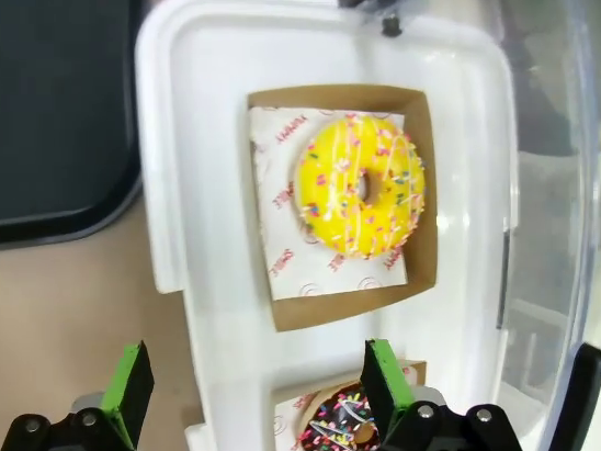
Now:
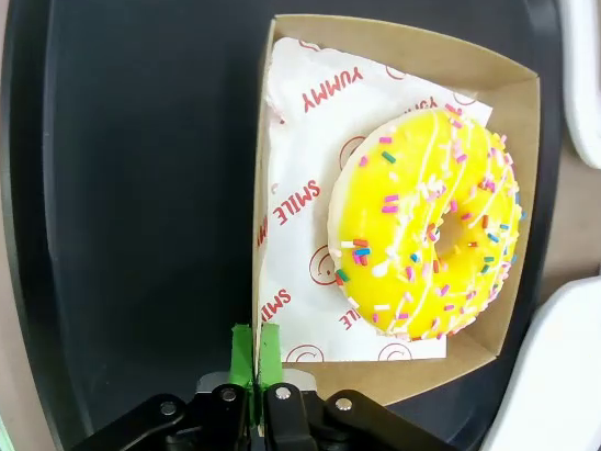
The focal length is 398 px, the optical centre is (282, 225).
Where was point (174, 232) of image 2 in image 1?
out of view
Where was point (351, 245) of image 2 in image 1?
moved
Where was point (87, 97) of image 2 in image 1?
out of view
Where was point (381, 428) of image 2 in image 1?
on the gripper
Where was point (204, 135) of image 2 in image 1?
out of view
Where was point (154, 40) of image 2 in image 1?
out of view
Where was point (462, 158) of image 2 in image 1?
moved
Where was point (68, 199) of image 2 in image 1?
out of view
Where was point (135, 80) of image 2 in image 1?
out of view
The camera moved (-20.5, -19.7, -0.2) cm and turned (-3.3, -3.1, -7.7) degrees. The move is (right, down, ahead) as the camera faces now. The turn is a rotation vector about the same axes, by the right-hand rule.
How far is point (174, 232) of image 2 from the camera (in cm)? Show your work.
Match in image 1: out of view, so can't triangulate
Depth by eye ~ 15.1 cm
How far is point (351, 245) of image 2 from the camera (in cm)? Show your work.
Match in image 1: it moved, so can't triangulate
Depth by eye ~ 12.0 cm
